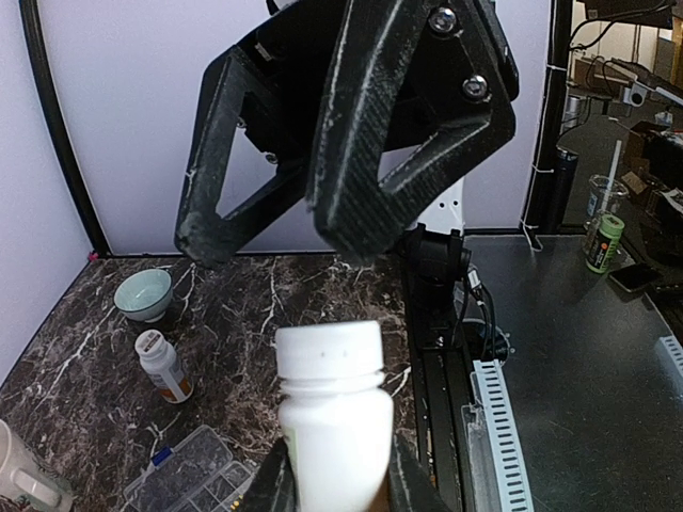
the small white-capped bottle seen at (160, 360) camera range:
40.4cm
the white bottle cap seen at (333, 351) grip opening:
1.1cm
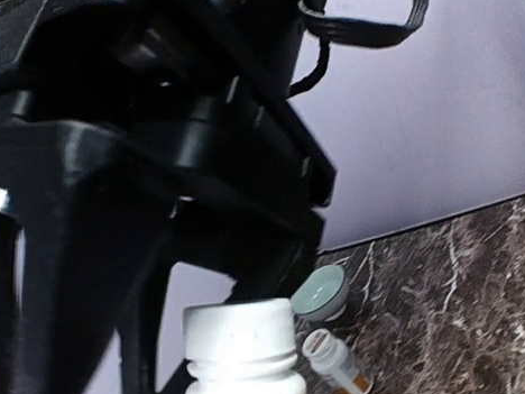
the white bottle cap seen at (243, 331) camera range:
7.6cm
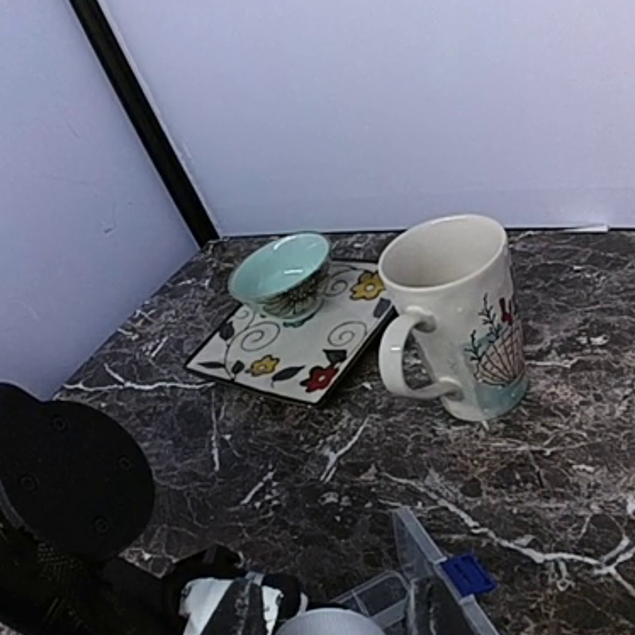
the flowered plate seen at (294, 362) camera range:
58.0cm
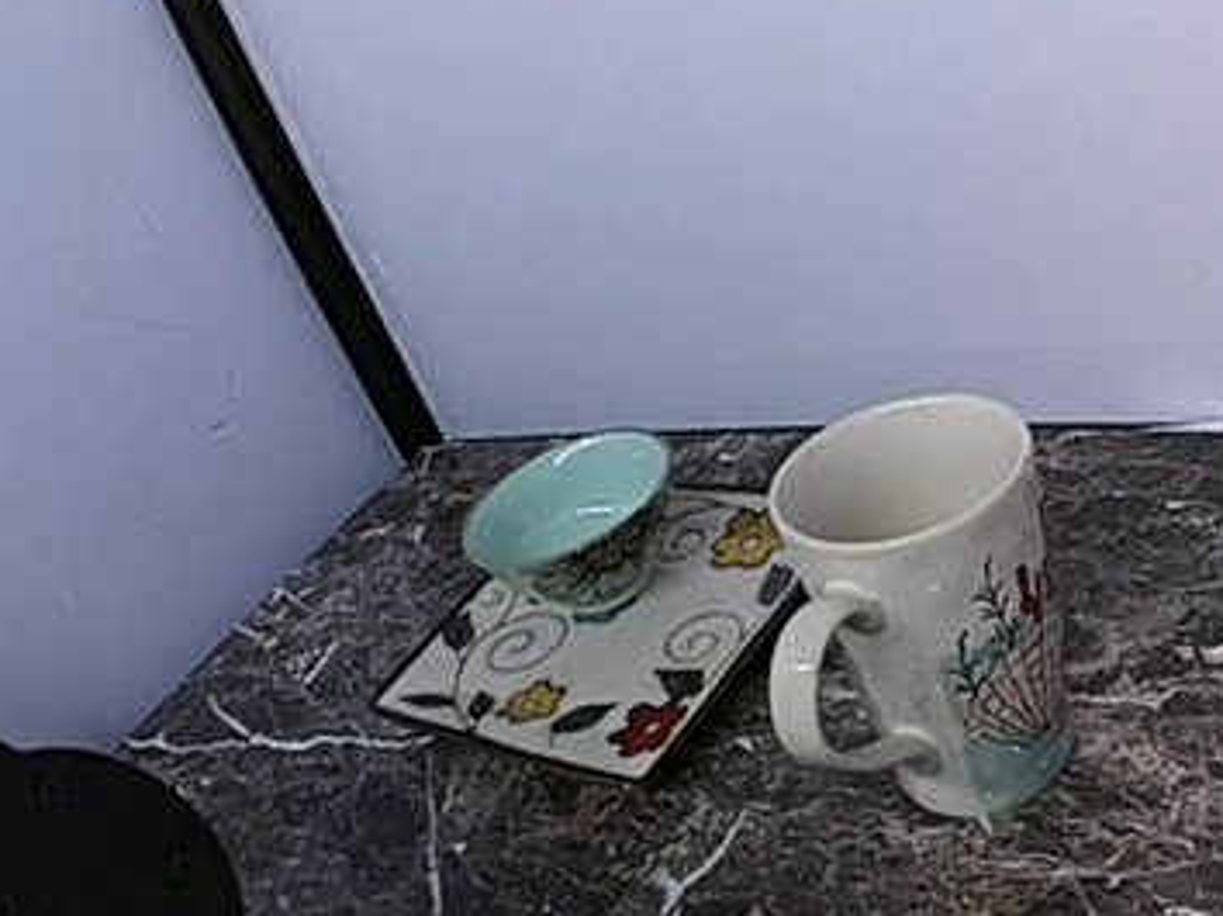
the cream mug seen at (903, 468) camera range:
42.9cm
